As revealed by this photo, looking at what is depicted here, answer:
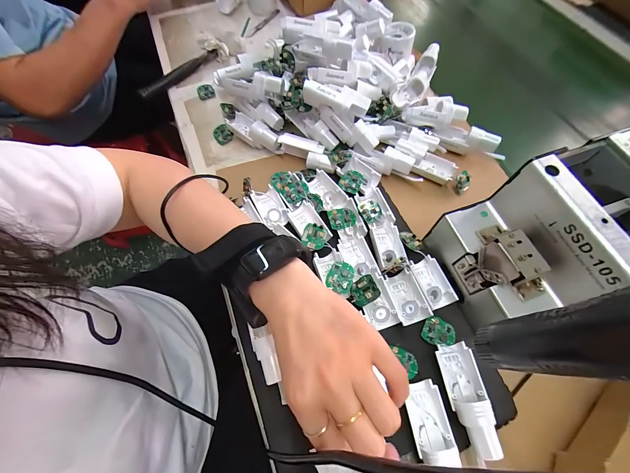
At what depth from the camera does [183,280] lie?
490 millimetres

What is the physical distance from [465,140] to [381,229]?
8.01 inches

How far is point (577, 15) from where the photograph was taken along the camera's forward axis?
0.63 meters

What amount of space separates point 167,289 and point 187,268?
53 millimetres

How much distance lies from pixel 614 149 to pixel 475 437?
0.29 metres

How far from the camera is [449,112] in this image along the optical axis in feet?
1.31

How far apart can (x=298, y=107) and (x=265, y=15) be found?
0.39 meters

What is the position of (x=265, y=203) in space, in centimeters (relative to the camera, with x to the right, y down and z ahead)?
(-6.9, -4.7, 37.8)

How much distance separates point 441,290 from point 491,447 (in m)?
0.14

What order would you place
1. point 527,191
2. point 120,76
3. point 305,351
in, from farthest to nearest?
point 120,76
point 527,191
point 305,351

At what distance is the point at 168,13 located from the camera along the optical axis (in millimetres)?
598

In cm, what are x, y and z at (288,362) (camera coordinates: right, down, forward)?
(-1.7, 8.1, 17.4)

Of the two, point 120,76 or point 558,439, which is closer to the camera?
point 558,439

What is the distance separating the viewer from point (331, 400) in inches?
6.15

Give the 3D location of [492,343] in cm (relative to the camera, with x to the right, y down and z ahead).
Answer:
(13.2, 8.0, 20.3)

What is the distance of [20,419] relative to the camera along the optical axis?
6.69 inches

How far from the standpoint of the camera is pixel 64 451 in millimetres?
183

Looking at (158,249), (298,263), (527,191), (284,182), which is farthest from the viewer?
(158,249)

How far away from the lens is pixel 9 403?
0.548ft

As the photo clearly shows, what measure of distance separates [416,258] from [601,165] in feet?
0.64

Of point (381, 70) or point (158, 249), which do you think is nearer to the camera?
point (381, 70)

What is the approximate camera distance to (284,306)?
7.77 inches

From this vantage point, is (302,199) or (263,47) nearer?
(302,199)
